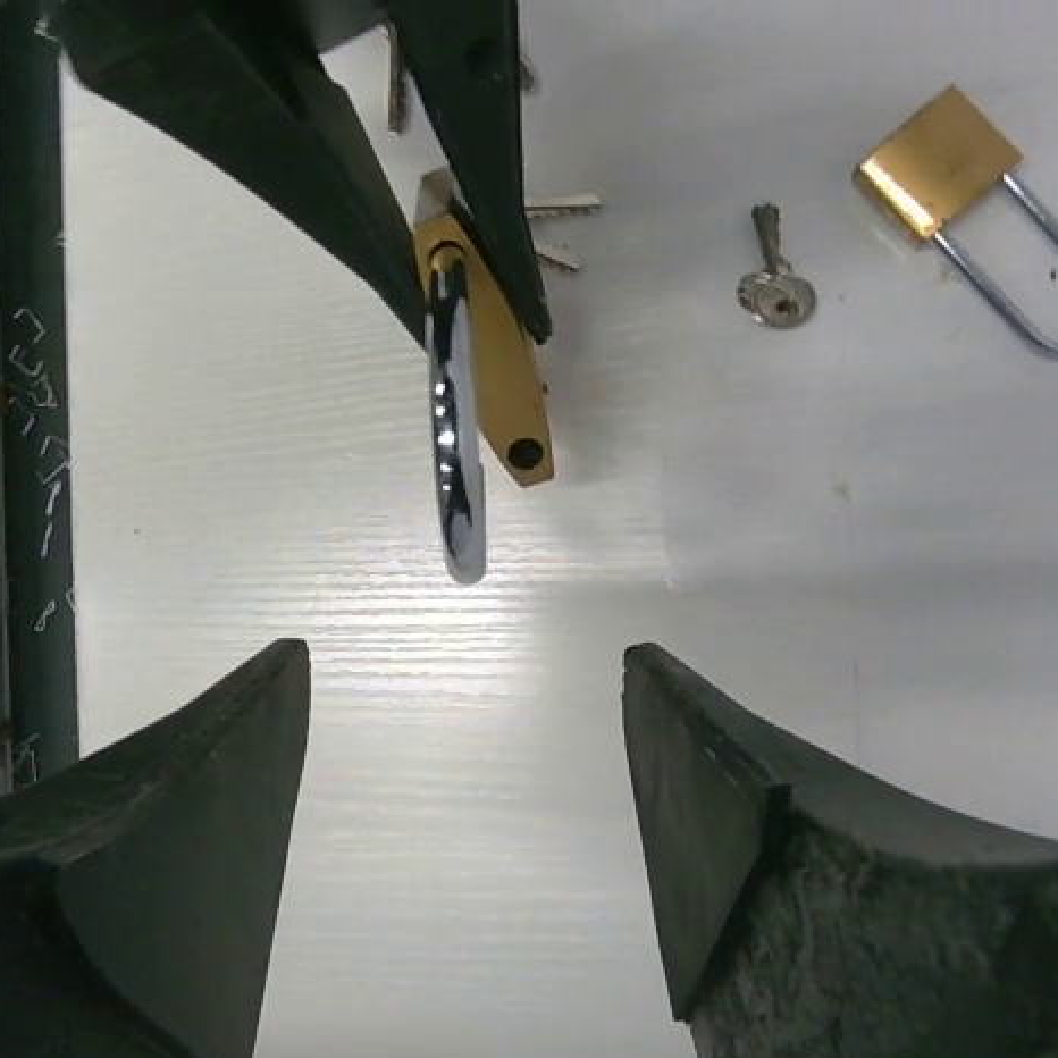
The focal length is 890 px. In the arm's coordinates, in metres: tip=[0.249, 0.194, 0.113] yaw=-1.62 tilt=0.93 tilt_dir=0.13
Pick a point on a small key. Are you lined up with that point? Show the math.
Small key: pixel (782, 300)
Going straight down, the gripper lands at: (556, 633)
Gap right in the image ≈ 0.061 m
Gap up in the image ≈ 0.088 m
Image right, in the arm's axes = (cos(yaw), sin(yaw)) = (cos(-1.62), sin(-1.62)) = (-0.049, -0.999)
Image up, in the arm's axes = (-sin(yaw), cos(yaw)) = (0.999, -0.049)
Move = gap right × image right + gap up × image up = 0.061 × (-0.049, -0.999) + 0.088 × (0.999, -0.049) = (0.085, -0.065) m
New position = tip + move = (0.249, 0.194) + (0.085, -0.065) = (0.334, 0.129) m
Distance to move = √(0.085² + (-0.065)²) = 0.107 m
Lined up (within 0.02 m)? 0.107 ≥ 0.02, so no
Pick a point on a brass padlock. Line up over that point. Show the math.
Brass padlock: pixel (947, 157)
Going straight down, the gripper lands at: (556, 633)
Gap right in the image ≈ 0.099 m
Gap up in the image ≈ 0.118 m
Image right, in the arm's axes = (cos(yaw), sin(yaw)) = (cos(-1.62), sin(-1.62)) = (-0.049, -0.999)
Image up, in the arm's axes = (-sin(yaw), cos(yaw)) = (0.999, -0.049)
Move = gap right × image right + gap up × image up = 0.099 × (-0.049, -0.999) + 0.118 × (0.999, -0.049) = (0.113, -0.105) m
New position = tip + move = (0.249, 0.194) + (0.113, -0.105) = (0.362, 0.089) m
Distance to move = √(0.113² + (-0.105)²) = 0.154 m
Already lined up (within 0.02 m)? 0.154 ≥ 0.02, so no
